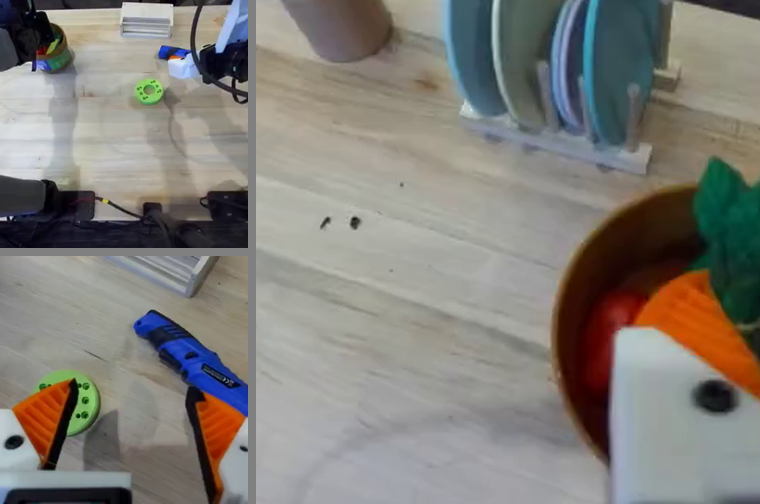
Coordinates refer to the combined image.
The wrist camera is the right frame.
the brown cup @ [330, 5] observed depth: 389 millimetres.
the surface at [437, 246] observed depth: 362 millimetres.
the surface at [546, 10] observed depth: 317 millimetres.
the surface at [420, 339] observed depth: 341 millimetres.
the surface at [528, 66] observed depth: 317 millimetres.
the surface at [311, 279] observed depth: 368 millimetres.
